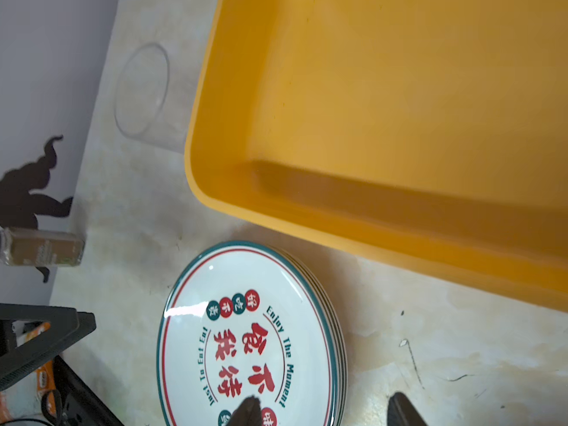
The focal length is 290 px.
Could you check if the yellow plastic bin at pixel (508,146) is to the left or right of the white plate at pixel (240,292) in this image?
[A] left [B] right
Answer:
B
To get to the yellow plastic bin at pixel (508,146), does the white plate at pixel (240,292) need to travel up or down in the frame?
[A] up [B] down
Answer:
A
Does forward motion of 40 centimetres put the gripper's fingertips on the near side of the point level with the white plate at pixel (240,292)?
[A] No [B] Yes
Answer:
A
